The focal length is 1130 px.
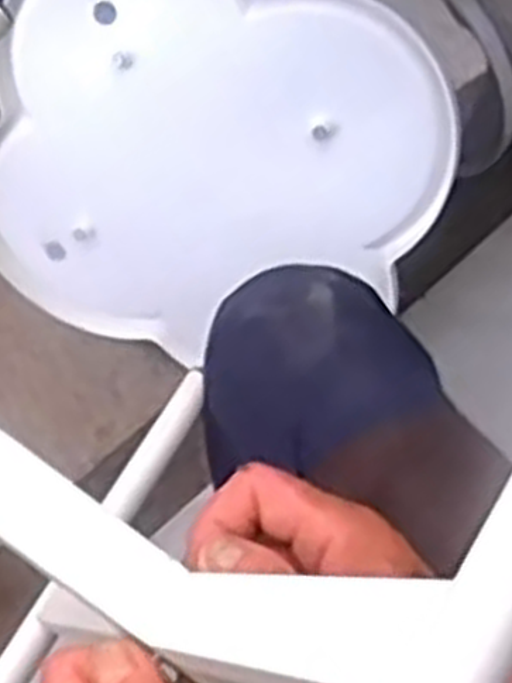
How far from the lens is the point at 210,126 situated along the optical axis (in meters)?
0.933

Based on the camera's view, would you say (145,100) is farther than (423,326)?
No

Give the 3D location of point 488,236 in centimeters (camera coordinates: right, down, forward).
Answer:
(23.5, -10.8, 115.4)

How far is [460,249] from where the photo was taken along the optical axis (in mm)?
1141

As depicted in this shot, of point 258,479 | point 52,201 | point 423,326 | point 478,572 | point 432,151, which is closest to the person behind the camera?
point 478,572

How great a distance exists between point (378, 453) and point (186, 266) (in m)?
0.491

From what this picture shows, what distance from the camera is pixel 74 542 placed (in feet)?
1.345

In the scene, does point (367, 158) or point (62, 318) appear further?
point (62, 318)

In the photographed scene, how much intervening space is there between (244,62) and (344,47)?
3.31 inches

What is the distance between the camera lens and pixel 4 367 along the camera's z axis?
1.088 metres

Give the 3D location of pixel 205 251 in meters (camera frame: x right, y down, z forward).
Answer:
(-0.045, -0.080, 1.003)

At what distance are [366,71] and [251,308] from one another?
33.1 cm

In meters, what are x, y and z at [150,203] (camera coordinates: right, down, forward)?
(-0.093, -0.122, 0.988)

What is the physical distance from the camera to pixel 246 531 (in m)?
0.440

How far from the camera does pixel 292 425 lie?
0.581 m

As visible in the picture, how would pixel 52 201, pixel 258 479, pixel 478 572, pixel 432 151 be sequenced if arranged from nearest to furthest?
pixel 478 572
pixel 258 479
pixel 432 151
pixel 52 201

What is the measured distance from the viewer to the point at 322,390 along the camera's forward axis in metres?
0.569

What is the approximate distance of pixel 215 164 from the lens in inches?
37.53

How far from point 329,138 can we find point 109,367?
1.067 feet

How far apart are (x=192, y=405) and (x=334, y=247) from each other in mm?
356

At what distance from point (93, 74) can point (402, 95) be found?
0.846ft

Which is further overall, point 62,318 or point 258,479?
point 62,318

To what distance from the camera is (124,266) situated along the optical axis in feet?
3.381
